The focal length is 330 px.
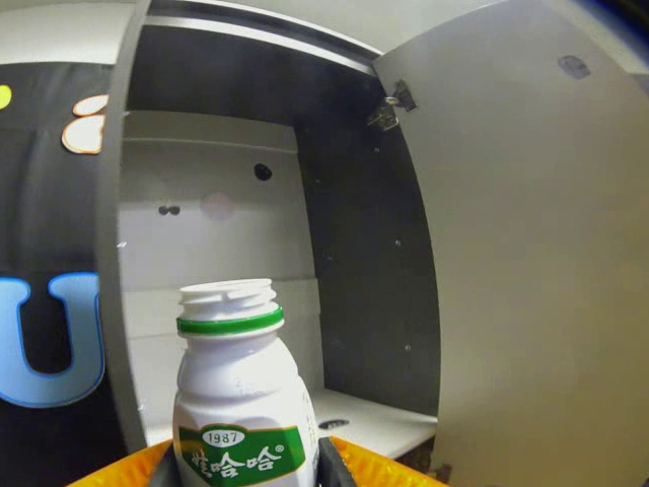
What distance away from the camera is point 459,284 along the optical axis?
0.379m

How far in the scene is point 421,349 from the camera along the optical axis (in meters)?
0.423

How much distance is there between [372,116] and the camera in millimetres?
494

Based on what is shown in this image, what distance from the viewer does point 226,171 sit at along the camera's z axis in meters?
0.565

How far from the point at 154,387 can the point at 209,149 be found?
48.1cm

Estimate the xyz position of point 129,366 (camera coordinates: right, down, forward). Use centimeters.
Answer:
(-11.7, 8.4, 15.7)

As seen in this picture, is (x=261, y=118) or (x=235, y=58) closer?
(x=235, y=58)

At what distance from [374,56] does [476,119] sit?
0.237 metres

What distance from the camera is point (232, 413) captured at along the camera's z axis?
0.084 meters

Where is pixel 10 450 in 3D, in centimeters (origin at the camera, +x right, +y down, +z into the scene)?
(-57.4, 43.9, 26.3)

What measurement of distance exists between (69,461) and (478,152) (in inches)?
35.29

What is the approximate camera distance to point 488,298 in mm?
345

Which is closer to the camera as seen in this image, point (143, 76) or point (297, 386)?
point (297, 386)

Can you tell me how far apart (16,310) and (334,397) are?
635 mm

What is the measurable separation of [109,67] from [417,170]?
916 mm

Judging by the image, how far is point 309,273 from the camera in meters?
0.616

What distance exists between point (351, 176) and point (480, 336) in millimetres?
350

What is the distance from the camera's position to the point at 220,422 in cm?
8.2

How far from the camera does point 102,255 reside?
16.6 centimetres

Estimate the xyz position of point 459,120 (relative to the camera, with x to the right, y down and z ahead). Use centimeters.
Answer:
(18.1, -18.1, 36.6)

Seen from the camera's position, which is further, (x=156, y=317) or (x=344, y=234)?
(x=344, y=234)
